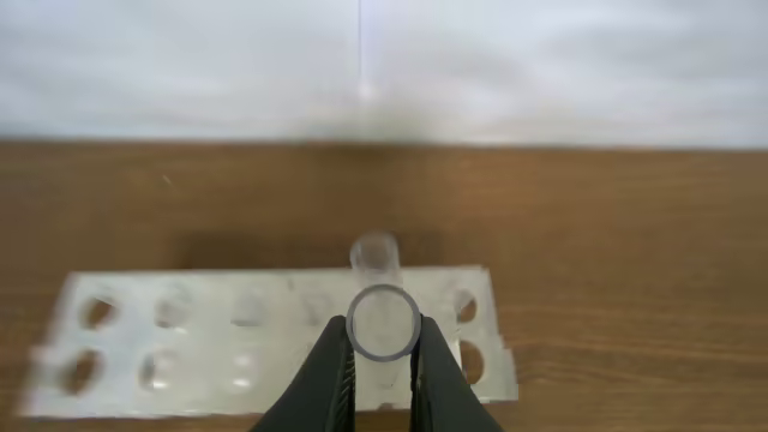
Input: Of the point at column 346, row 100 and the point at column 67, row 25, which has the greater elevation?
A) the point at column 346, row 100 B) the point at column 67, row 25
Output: B) the point at column 67, row 25
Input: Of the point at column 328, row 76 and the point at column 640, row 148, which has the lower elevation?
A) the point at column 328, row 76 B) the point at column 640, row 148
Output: B) the point at column 640, row 148
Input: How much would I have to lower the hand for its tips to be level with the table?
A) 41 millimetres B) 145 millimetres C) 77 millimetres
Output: B) 145 millimetres
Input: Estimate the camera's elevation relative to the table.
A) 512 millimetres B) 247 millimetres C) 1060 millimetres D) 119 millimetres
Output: B) 247 millimetres
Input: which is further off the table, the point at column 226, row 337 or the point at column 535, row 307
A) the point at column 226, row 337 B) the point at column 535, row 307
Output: A) the point at column 226, row 337
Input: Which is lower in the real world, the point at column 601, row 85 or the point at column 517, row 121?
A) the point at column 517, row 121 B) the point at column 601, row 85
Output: A) the point at column 517, row 121
